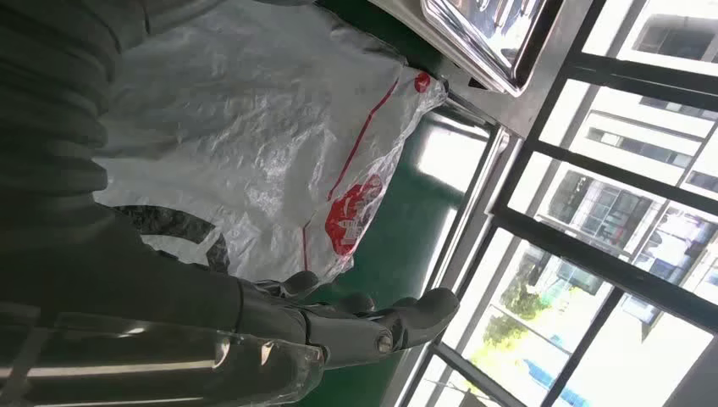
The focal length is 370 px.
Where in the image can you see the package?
(279, 161)

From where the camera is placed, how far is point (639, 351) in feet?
7.41
